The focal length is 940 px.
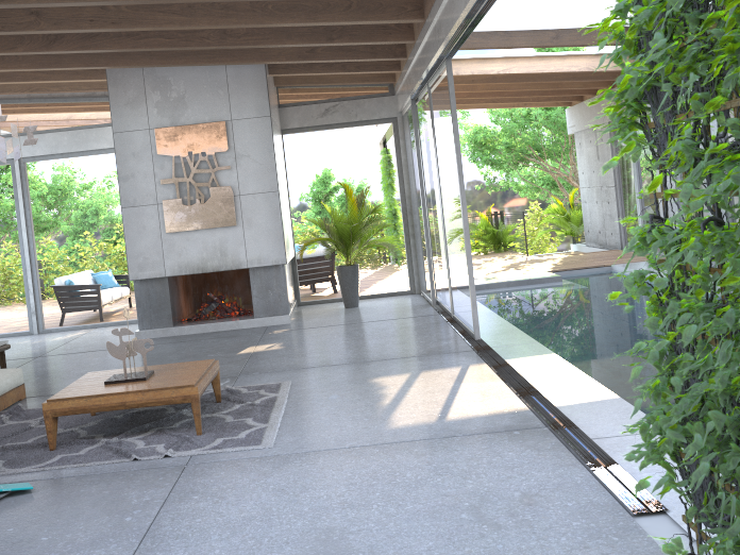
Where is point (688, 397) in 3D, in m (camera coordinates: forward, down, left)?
(2.70, 0.33, -0.89)

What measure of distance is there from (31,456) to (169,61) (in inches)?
250

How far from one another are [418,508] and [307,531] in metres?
0.53

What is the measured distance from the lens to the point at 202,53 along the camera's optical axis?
1126 centimetres

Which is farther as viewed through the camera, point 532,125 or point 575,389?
point 532,125

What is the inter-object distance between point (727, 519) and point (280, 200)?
9.64 m

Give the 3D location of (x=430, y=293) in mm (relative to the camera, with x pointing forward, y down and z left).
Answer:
(12754, 217, -804)

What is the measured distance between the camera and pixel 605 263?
15.8 m

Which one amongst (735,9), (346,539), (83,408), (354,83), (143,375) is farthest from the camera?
(354,83)

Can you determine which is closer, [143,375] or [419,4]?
[143,375]

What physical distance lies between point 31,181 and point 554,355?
923 centimetres

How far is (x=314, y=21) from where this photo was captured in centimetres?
898

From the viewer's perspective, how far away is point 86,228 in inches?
555

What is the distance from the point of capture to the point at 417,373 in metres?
7.80

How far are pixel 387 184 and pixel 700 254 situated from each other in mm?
11687

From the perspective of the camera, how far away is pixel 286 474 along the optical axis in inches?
205

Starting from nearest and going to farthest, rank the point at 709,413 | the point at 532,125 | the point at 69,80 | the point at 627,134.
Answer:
the point at 709,413 < the point at 627,134 < the point at 69,80 < the point at 532,125

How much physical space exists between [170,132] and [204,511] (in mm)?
7990

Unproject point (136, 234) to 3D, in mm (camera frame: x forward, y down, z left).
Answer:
(12009, -553, 3004)

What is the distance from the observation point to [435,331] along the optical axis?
10132 millimetres

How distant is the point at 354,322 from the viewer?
1157cm

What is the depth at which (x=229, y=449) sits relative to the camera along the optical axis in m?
5.85

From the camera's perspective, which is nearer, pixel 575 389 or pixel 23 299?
pixel 575 389
